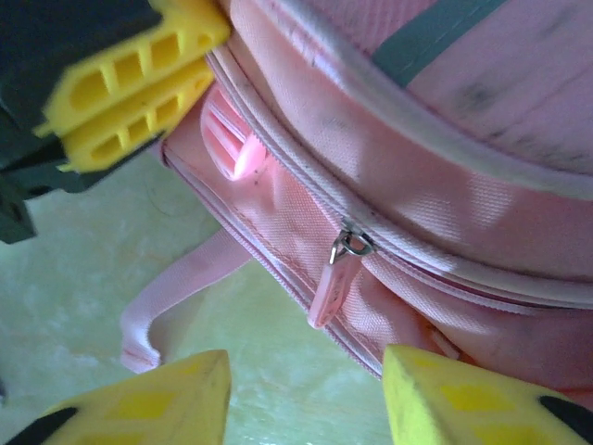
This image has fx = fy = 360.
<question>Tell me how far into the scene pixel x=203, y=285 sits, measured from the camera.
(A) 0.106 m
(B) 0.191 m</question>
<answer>B</answer>
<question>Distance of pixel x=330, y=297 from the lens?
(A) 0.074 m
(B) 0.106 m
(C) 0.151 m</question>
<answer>B</answer>
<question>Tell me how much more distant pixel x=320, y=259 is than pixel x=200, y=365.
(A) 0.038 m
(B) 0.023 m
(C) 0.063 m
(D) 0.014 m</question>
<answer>A</answer>
